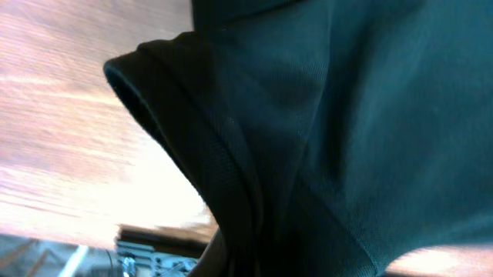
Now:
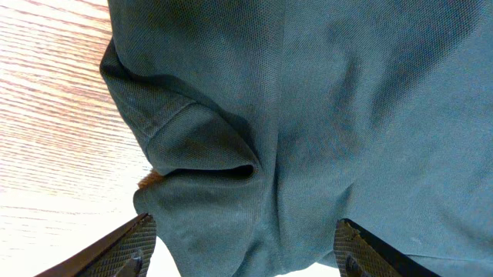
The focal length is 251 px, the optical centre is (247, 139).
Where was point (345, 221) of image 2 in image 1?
on the gripper
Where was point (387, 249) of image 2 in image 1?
on the gripper
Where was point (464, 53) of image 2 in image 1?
out of view
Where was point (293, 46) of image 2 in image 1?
out of view
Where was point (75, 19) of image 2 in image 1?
out of view
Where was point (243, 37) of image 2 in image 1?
out of view
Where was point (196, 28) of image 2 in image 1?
out of view
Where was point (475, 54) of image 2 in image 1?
out of view
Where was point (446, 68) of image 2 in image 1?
out of view
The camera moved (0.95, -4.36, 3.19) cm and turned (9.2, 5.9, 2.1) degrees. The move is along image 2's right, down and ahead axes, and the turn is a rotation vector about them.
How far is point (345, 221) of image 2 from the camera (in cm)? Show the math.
Same point in image 1: it moves with the camera, so can't triangulate
Estimated depth ~ 9.0 cm
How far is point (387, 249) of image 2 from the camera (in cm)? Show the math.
Same point in image 1: it moves with the camera, so can't triangulate
Estimated depth ~ 6.7 cm
